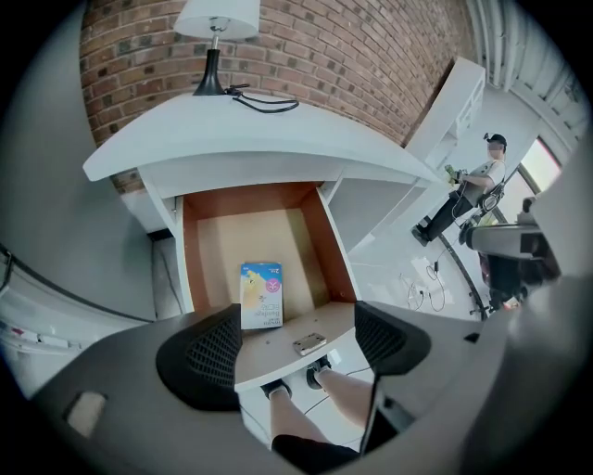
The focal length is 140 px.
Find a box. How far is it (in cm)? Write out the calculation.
Location: (260, 294)
Edges: (240, 295), (282, 295)
Apparent size = 282 - 240 = 42 px
Actual size ~ 8.6 cm
Distance from the camera = focal length * actual size / apparent size = 140 * 8.6 / 42 = 28.7 cm
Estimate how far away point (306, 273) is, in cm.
34.3
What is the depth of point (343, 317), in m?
0.222
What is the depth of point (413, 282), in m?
1.055
